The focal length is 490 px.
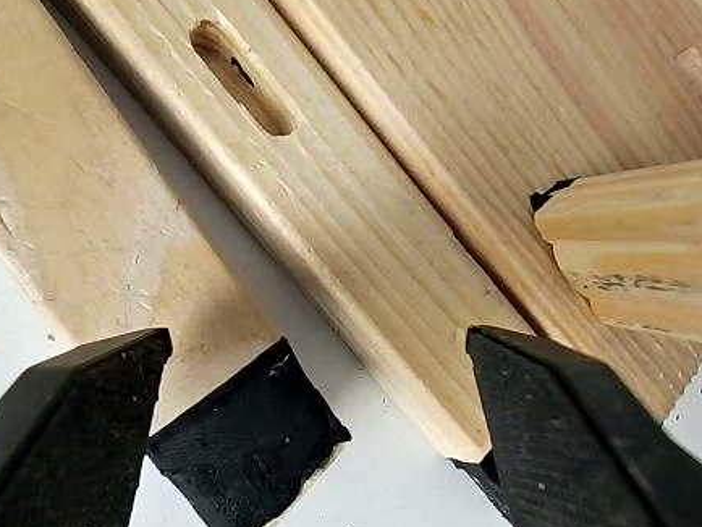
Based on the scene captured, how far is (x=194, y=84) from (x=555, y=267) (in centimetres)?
10.2

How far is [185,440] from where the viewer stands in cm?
9.4

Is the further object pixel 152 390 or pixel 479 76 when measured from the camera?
pixel 479 76

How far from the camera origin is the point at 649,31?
0.599 ft

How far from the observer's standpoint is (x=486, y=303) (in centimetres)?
12.8

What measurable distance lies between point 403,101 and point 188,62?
0.053 meters

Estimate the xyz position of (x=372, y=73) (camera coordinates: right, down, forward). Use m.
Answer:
(0.005, -0.047, 0.128)

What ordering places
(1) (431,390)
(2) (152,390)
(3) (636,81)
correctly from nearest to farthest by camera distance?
(2) (152,390), (1) (431,390), (3) (636,81)

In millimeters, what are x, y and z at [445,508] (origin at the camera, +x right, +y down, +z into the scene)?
(26, 68, 134)

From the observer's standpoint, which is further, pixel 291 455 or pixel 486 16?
pixel 486 16

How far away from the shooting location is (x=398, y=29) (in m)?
0.135

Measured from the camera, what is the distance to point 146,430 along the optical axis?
0.081 metres

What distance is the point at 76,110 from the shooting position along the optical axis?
10.1 cm

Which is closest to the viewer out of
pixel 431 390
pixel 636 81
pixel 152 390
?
pixel 152 390

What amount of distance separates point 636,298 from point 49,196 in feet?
0.434

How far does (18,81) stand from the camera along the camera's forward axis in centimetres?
9.9

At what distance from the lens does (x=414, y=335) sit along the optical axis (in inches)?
4.67

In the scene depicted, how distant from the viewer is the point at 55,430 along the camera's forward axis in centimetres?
5.6

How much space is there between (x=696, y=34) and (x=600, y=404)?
0.615 ft

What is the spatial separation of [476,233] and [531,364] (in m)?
0.061

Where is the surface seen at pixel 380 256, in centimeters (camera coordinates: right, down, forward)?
(0.7, -0.2, 11.9)

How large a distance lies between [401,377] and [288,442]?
0.033 meters
